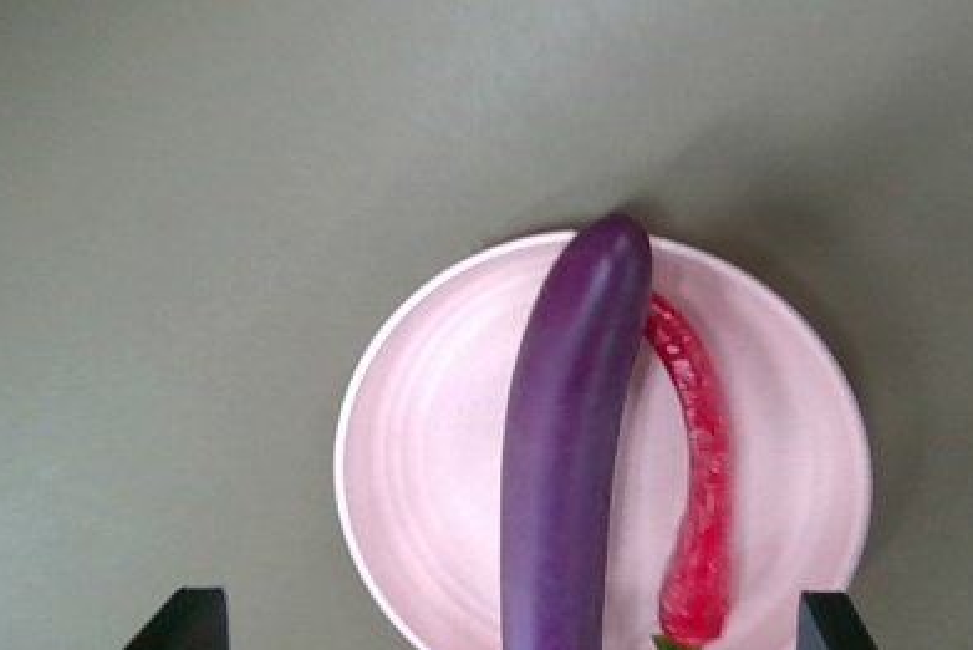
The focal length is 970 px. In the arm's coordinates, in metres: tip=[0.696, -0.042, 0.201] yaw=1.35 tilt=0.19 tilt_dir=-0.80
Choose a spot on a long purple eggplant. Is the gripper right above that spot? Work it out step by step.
Long purple eggplant: pixel (583, 329)
Where the gripper would land: (591, 332)
Gap right in the picture ≈ -0.002 m
Gap up in the picture ≈ 0.001 m
Picture right, in the arm's axes = (cos(yaw), sin(yaw)) = (cos(1.35), sin(1.35)) = (0.219, 0.976)
Picture up, in the arm's axes = (-sin(yaw), cos(yaw)) = (-0.976, 0.219)
Move = gap right * picture right + gap up * picture up = -0.002 * (0.219, 0.976) + 0.001 * (-0.976, 0.219) = (-0.001, -0.002) m
Target = tip + move = (0.696, -0.042) + (-0.001, -0.002) = (0.695, -0.044) m
Length of the move = sqrt((-0.001)^2 + (-0.002)^2) = 0.002 m
Lined up (within 0.02 m)? 0.002 < 0.02, so yes
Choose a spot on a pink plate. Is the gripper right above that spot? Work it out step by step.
Pink plate: pixel (424, 409)
Where the gripper would land: (591, 332)
Gap right in the picture ≈ -0.071 m
Gap up in the picture ≈ -0.051 m
Picture right, in the arm's axes = (cos(yaw), sin(yaw)) = (cos(1.35), sin(1.35)) = (0.219, 0.976)
Picture up, in the arm's axes = (-sin(yaw), cos(yaw)) = (-0.976, 0.219)
Move = gap right * picture right + gap up * picture up = -0.071 * (0.219, 0.976) + (-0.051) * (-0.976, 0.219) = (0.034, -0.080) m
Target = tip + move = (0.696, -0.042) + (0.034, -0.080) = (0.730, -0.122) m
Length of the move = sqrt(0.034^2 + (-0.080)^2) = 0.087 m
Lined up (within 0.02 m)? 0.087 >= 0.02, so no
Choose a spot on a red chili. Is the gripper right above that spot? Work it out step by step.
Red chili: pixel (695, 603)
Where the gripper would land: (591, 332)
Gap right in the picture ≈ 0.034 m
Gap up in the picture ≈ -0.120 m
Picture right, in the arm's axes = (cos(yaw), sin(yaw)) = (cos(1.35), sin(1.35)) = (0.219, 0.976)
Picture up, in the arm's axes = (-sin(yaw), cos(yaw)) = (-0.976, 0.219)
Move = gap right * picture right + gap up * picture up = 0.034 * (0.219, 0.976) + (-0.120) * (-0.976, 0.219) = (0.125, 0.007) m
Target = tip + move = (0.696, -0.042) + (0.125, 0.007) = (0.821, -0.035) m
Length of the move = sqrt(0.125^2 + 0.007^2) = 0.125 m
Lined up (within 0.02 m)? 0.125 >= 0.02, so no
